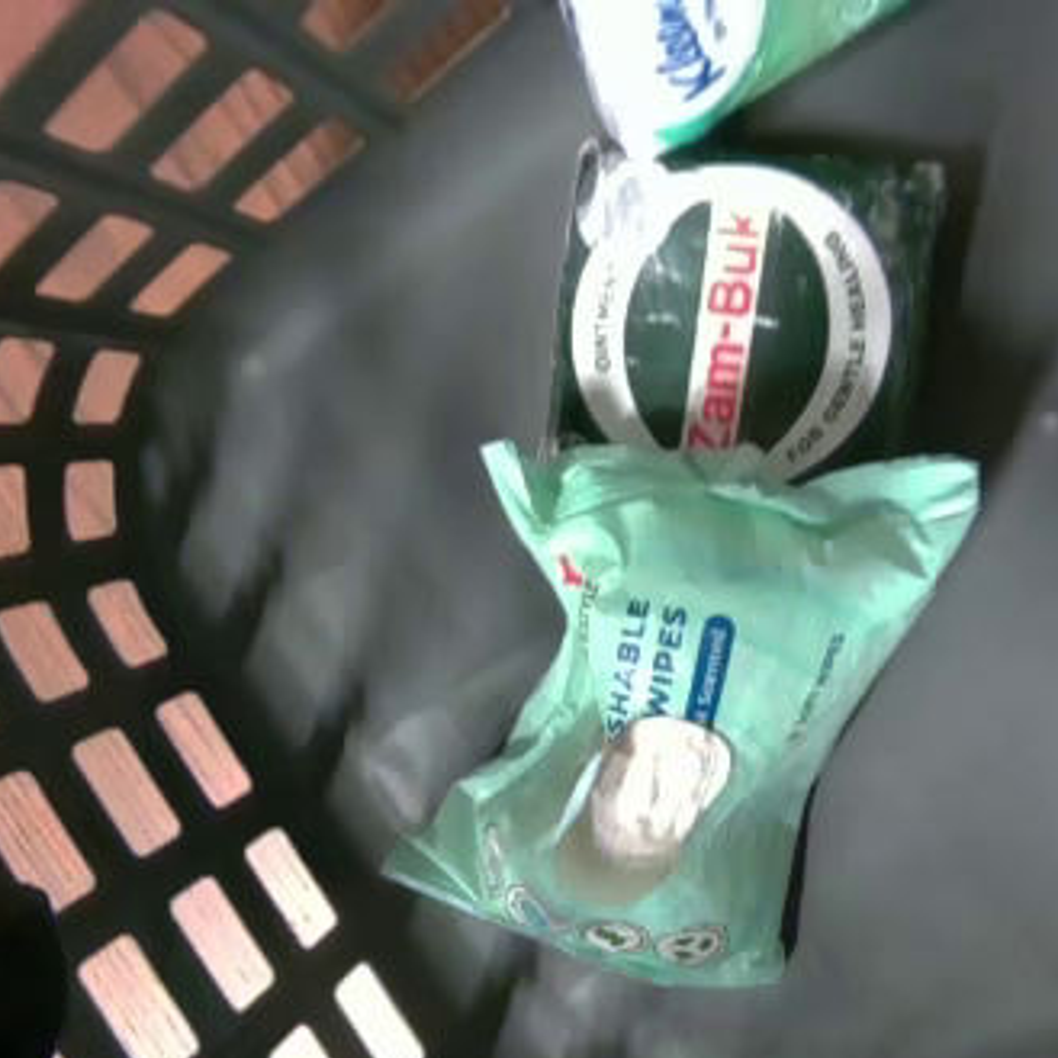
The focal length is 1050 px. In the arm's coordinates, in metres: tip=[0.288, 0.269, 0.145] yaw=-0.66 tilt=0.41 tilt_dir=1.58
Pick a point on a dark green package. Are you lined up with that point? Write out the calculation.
Dark green package: pixel (747, 258)
Where the gripper would land: (671, 737)
Error right in the image ≈ 0.007 m
Error up in the image ≈ 0.076 m
Image right, in the arm's axes = (cos(yaw), sin(yaw)) = (cos(-0.66), sin(-0.66)) = (0.790, -0.613)
Image up, in the arm's axes = (-sin(yaw), cos(yaw)) = (0.613, 0.790)
Move = error right × image right + error up × image up = 0.007 × (0.790, -0.613) + 0.076 × (0.613, 0.790) = (0.052, 0.056) m
New position = tip + move = (0.288, 0.269) + (0.052, 0.056) = (0.340, 0.325) m
Distance to move = √(0.052² + 0.056²) = 0.076 m
Lined up (within 0.02 m)? 0.076 ≥ 0.02, so no
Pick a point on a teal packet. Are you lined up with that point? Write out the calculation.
Teal packet: pixel (738, 583)
Where the gripper would land: (671, 737)
Error right in the image ≈ 0.009 m
Error up in the image ≈ 0.024 m
Image right, in the arm's axes = (cos(yaw), sin(yaw)) = (cos(-0.66), sin(-0.66)) = (0.790, -0.613)
Image up, in the arm's axes = (-sin(yaw), cos(yaw)) = (0.613, 0.790)
Move = error right × image right + error up × image up = 0.009 × (0.790, -0.613) + 0.024 × (0.613, 0.790) = (0.022, 0.013) m
New position = tip + move = (0.288, 0.269) + (0.022, 0.013) = (0.310, 0.282) m
Distance to move = √(0.022² + 0.013²) = 0.026 m
Lined up (within 0.02 m)? 0.026 ≥ 0.02, so no
